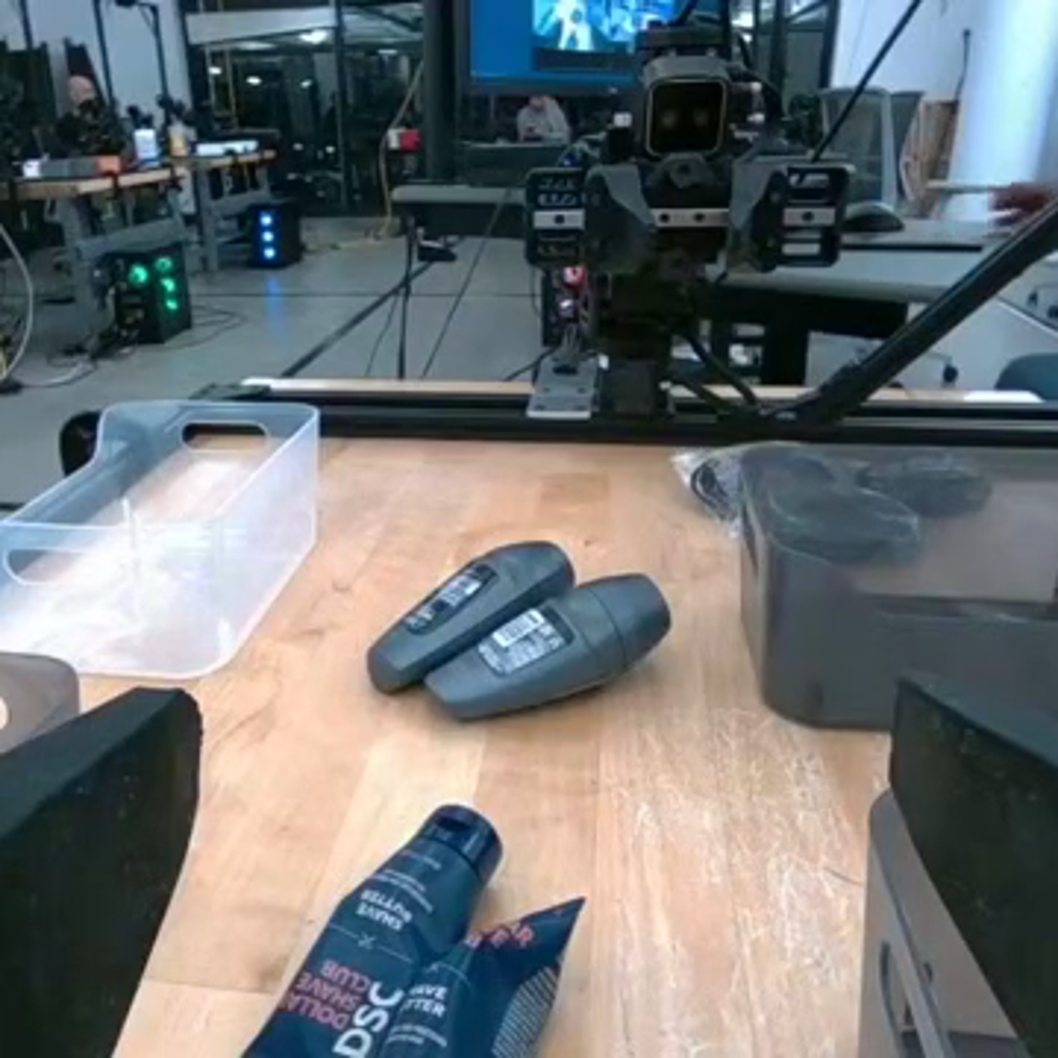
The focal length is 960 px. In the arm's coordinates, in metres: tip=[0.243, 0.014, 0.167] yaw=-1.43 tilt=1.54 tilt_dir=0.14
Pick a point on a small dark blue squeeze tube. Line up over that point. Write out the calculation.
Small dark blue squeeze tube: pixel (404, 915)
Where the gripper would land: below the picture
Gap right in the picture ≈ -0.030 m
Gap up in the picture ≈ 0.126 m
Picture right, in the arm's axes = (cos(yaw), sin(yaw)) = (cos(-1.43), sin(-1.43)) = (0.140, -0.990)
Picture up, in the arm's axes = (-sin(yaw), cos(yaw)) = (0.990, 0.140)
Move = gap right × picture right + gap up × picture up = -0.030 × (0.140, -0.990) + 0.126 × (0.990, 0.140) = (0.121, 0.047) m
New position = tip + move = (0.243, 0.014) + (0.121, 0.047) = (0.364, 0.061) m
Length of the move = √(0.121² + 0.047²) = 0.130 m
Lined up to begin with (within 0.02 m)? 0.130 ≥ 0.02, so no
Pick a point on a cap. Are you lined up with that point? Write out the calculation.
Cap: pixel (456, 827)
Where the gripper would land: below the picture
Gap right in the picture ≈ -0.013 m
Gap up in the picture ≈ 0.161 m
Picture right, in the arm's axes = (cos(yaw), sin(yaw)) = (cos(-1.43), sin(-1.43)) = (0.140, -0.990)
Picture up, in the arm's axes = (-sin(yaw), cos(yaw)) = (0.990, 0.140)
Move = gap right × picture right + gap up × picture up = -0.013 × (0.140, -0.990) + 0.161 × (0.990, 0.140) = (0.158, 0.035) m
New position = tip + move = (0.243, 0.014) + (0.158, 0.035) = (0.401, 0.049) m
Length of the move = √(0.158² + 0.035²) = 0.162 m
Lined up (within 0.02 m)? 0.162 ≥ 0.02, so no
